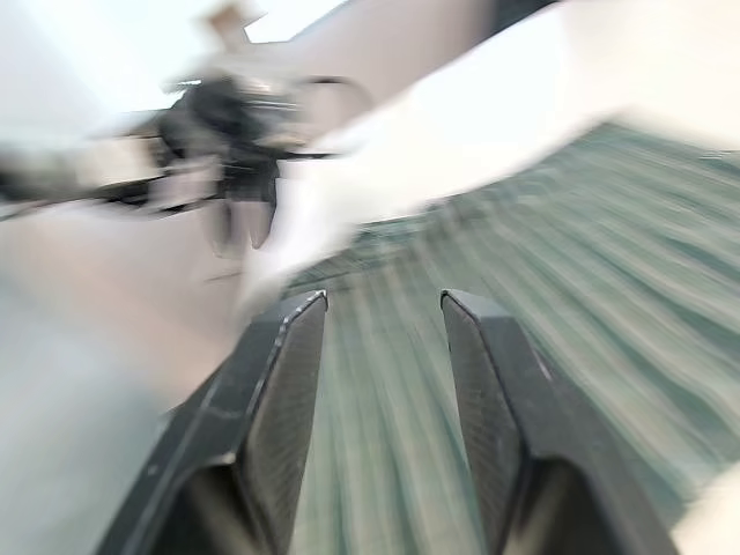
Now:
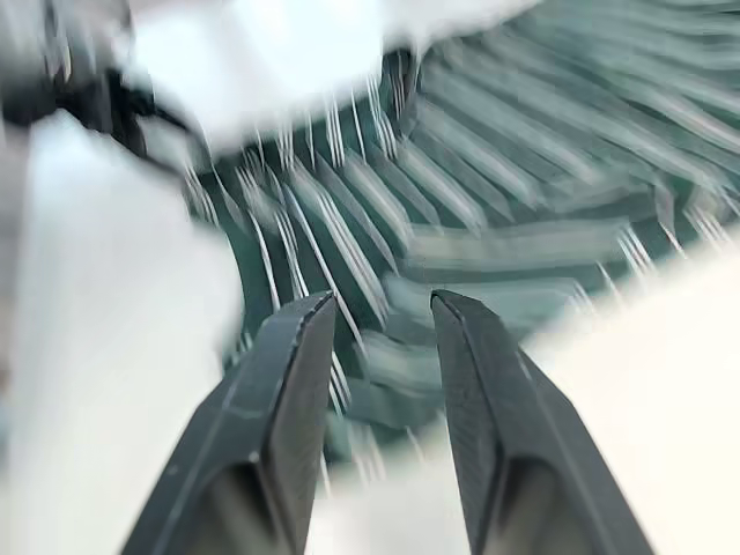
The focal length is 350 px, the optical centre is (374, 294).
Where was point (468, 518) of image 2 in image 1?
on the gripper
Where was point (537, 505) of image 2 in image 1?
on the gripper
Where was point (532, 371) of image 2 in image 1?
on the gripper
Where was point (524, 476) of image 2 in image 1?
on the gripper
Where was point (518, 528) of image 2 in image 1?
on the gripper
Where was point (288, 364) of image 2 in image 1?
on the gripper
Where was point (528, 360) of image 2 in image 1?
on the gripper
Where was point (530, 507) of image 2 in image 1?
on the gripper
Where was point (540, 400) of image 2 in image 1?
on the gripper
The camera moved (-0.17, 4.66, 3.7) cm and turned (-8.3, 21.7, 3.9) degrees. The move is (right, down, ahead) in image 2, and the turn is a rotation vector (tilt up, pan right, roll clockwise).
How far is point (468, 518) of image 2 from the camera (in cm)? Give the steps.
Same point in image 1: it moves with the camera, so can't triangulate
Depth by eye ≈ 6.9 cm
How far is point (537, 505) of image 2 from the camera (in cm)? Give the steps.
Same point in image 1: it moves with the camera, so can't triangulate
Depth by eye ≈ 5.6 cm
